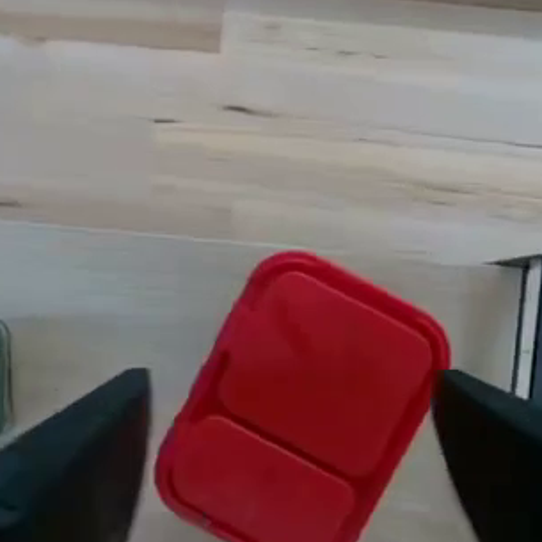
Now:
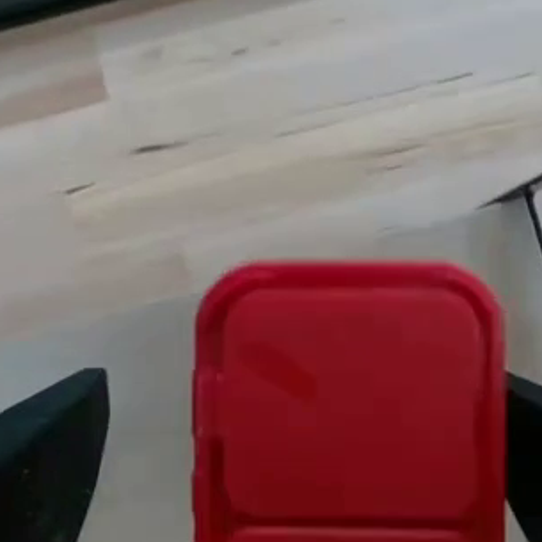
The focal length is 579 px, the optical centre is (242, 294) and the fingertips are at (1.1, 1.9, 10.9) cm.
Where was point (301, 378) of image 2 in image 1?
[302, 341]
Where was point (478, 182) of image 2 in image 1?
[504, 242]
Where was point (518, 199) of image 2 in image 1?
[516, 269]
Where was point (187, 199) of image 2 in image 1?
[254, 164]
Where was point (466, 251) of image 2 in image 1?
[458, 296]
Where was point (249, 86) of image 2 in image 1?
[344, 86]
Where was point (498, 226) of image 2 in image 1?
[493, 285]
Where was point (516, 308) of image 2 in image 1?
[477, 359]
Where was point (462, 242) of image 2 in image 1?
[462, 288]
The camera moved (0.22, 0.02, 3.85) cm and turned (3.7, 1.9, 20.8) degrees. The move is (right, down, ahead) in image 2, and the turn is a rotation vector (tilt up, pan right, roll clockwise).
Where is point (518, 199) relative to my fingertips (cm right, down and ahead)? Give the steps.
In image 1: (516, 269)
Lens distortion: small
Without the rotation = (516, 269) rotated by (-3.7, -1.9, -20.8) degrees = (472, 215)
Parallax in x = 472 - 518 = -46 px
Pixels from centre = 472 - 242 = 230 px
Depth = (focal length * move right - pixels from centre * move ahead) / parallax = (579 * 0.22 - 230 * 3.85) / (-46) = (127.38 - 885.5) / (-46) = -758.12 / (-46) = 16.5 cm
Right of the camera = (x - centre x) * depth / focal length = (518 - 242) * 16.5 / 579 = 7.9 cm
Down from the camera = (y - centre y) * depth / focal length = (199 - 294) * 16.5 / 579 = -2.7 cm
From the fingertips = (right, down, depth) - fingertips = (7.9, -2.7, 16.5) - (1.1, 1.9, 10.9) = (6.8, -4.6, 5.6) cm
Would the fingertips close on that exact spot? no
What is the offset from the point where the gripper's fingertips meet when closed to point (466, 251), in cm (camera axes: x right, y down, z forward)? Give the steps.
In image 1: (458, 296)
Lens distortion: small
Without the rotation = (458, 296) rotated by (-3.7, -1.9, -20.8) degrees = (430, 260)
Parallax in x = 430 - 466 = -36 px
Pixels from centre = 430 - 242 = 188 px
Depth = (focal length * move right - pixels from centre * move ahead) / parallax = (579 * 0.22 - 188 * 3.85) / (-36) = (127.38 - 723.8) / (-36) = -596.42 / (-36) = 16.6 cm
Right of the camera = (x - centre x) * depth / focal length = (466 - 242) * 16.6 / 579 = 6.4 cm
Down from the camera = (y - centre y) * depth / focal length = (251 - 294) * 16.6 / 579 = -1.2 cm
From the fingertips = (right, down, depth) - fingertips = (6.4, -1.2, 16.6) - (1.1, 1.9, 10.9) = (5.3, -3.1, 5.7) cm
Would the fingertips close on that exact spot? no
